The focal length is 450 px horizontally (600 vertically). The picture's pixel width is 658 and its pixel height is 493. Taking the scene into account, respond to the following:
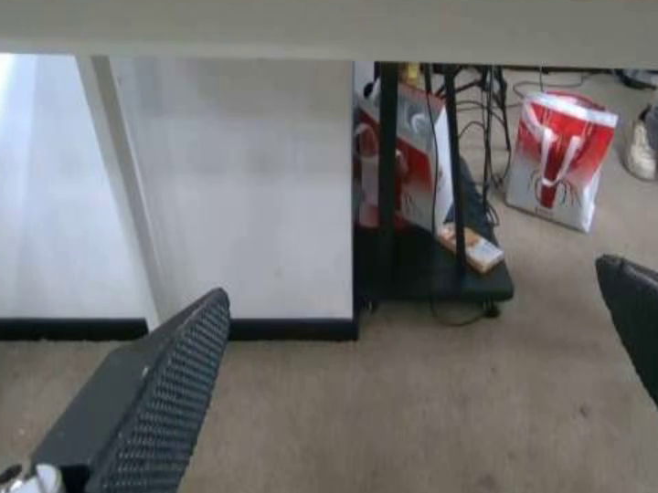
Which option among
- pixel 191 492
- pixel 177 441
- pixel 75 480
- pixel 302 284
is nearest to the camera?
pixel 75 480

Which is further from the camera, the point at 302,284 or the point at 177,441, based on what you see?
the point at 302,284

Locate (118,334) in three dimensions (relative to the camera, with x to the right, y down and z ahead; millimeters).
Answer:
(-508, 163, 1131)

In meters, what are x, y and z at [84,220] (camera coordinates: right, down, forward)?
(-0.528, -0.042, 1.020)

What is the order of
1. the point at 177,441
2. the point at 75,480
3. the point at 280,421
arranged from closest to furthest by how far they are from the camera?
the point at 75,480 → the point at 177,441 → the point at 280,421

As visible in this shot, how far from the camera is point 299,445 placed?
907 millimetres

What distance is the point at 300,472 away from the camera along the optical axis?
2.833ft

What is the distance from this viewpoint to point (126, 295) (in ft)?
3.609

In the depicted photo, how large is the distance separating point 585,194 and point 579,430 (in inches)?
28.04

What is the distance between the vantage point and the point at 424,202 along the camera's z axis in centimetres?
118.2

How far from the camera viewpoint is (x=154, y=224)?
1014 mm

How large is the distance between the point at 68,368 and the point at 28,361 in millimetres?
107

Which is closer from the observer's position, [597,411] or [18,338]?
[597,411]

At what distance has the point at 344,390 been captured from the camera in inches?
39.35

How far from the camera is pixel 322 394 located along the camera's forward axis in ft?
3.263

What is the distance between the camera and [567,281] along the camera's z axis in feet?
4.087

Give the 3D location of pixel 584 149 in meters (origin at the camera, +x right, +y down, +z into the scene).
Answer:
(0.816, -0.232, 1.333)

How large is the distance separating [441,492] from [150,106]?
31.37 inches

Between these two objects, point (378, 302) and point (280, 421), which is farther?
point (378, 302)

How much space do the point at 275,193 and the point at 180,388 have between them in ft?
2.906

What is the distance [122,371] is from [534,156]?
155.8cm

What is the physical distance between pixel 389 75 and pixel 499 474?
66.5 cm

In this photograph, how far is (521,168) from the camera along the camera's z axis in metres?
1.488
